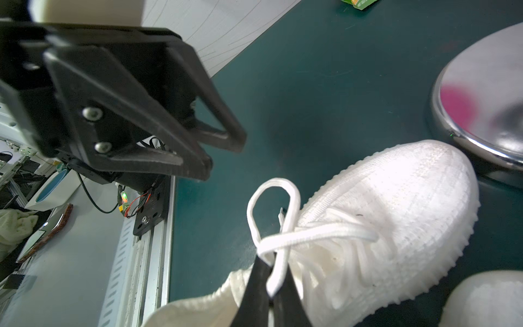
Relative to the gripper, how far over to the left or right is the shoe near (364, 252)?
Looks like 2.2 inches to the right.
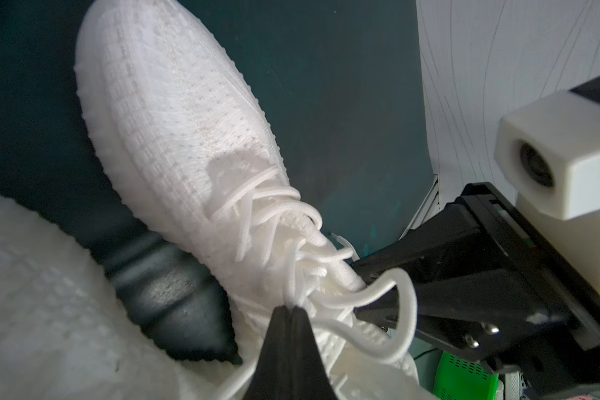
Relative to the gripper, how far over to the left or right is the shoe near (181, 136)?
Looks like 1.7 inches to the left.
